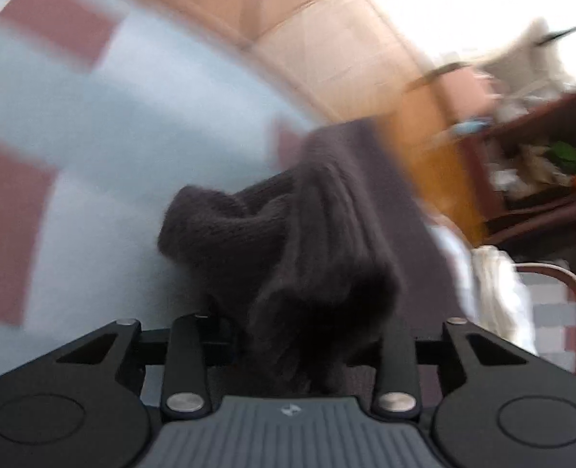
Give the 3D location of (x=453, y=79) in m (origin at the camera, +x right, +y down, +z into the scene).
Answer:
(0.741, -0.686, 1.376)

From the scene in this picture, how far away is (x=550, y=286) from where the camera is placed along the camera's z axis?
77.4cm

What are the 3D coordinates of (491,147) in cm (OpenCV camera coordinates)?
(77.6, -32.3, 117.8)

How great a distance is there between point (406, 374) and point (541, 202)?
142.7cm

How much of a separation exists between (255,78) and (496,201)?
1.081 meters

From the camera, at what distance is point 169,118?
0.190 m

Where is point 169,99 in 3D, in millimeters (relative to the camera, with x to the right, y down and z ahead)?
(-71, -80, 194)

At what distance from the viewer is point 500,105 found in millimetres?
1271

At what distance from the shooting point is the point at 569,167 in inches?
43.18

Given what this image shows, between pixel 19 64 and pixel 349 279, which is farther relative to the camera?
pixel 19 64

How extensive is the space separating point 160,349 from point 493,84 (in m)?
1.683

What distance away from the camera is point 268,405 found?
0.207 ft

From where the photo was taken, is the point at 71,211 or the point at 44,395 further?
the point at 71,211

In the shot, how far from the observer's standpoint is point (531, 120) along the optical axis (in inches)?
42.47

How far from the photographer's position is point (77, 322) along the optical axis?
0.121m

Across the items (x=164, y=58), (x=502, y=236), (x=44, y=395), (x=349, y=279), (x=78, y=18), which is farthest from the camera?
(x=502, y=236)

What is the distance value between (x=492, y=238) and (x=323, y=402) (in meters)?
1.080

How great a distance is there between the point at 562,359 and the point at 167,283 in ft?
3.312

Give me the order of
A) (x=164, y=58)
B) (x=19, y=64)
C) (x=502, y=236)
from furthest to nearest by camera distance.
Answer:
(x=502, y=236) > (x=164, y=58) > (x=19, y=64)

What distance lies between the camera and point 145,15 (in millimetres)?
196

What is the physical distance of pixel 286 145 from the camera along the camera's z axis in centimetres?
27.5

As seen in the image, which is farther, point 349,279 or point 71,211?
point 71,211

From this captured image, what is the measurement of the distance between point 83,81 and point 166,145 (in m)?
0.059
